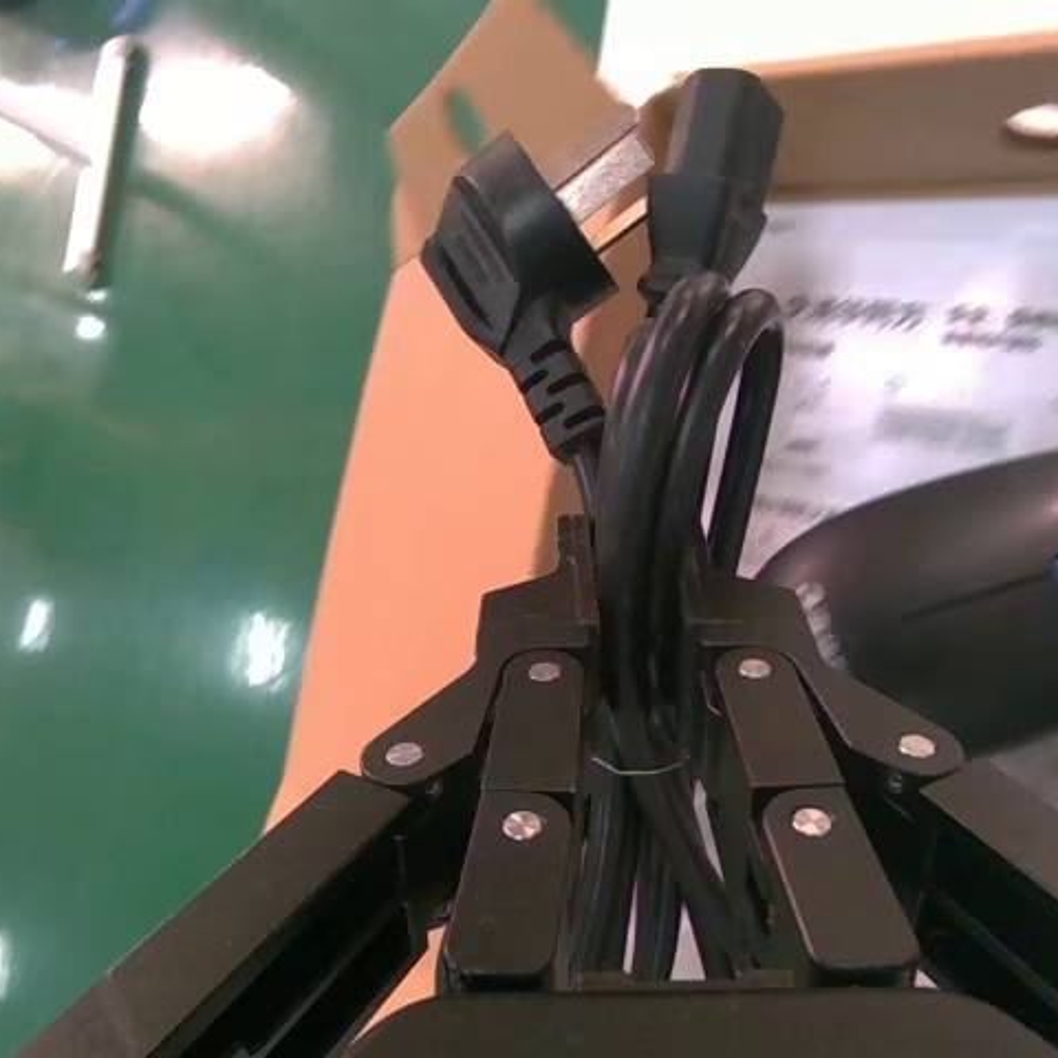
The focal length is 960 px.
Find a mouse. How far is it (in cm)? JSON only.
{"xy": [1010, 594], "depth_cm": 19.7}
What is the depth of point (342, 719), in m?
0.40
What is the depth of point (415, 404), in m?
0.39
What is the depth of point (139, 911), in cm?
137.4
